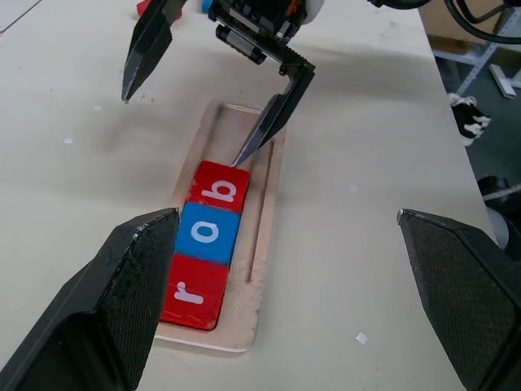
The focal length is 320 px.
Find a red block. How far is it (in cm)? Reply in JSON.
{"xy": [196, 281], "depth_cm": 15.3}
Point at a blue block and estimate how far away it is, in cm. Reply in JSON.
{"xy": [207, 232], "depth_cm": 16.9}
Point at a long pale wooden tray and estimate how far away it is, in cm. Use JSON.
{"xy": [226, 124], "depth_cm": 22.8}
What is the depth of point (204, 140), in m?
0.214
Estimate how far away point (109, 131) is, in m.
0.215
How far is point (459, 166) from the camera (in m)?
0.243
